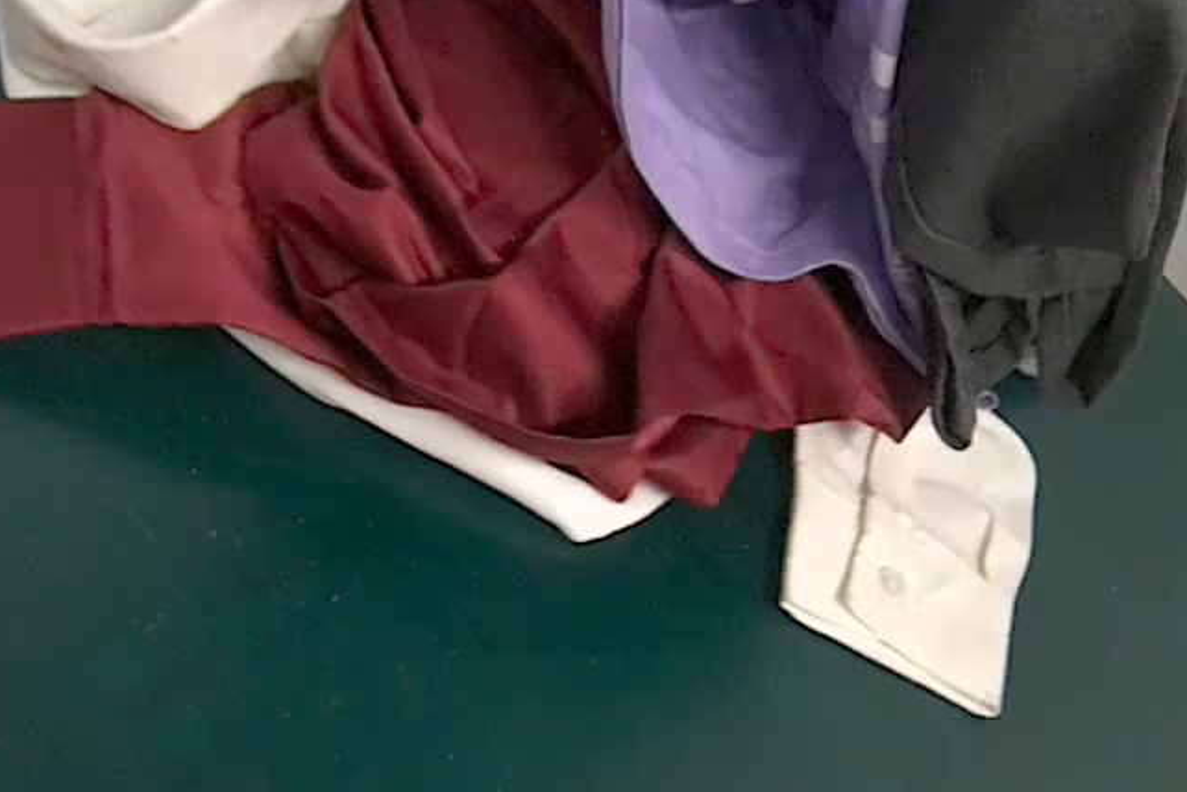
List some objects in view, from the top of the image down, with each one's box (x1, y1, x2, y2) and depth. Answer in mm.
1. white garment: [229, 331, 667, 542], 424 mm
2. white garment: [780, 409, 1035, 718], 496 mm

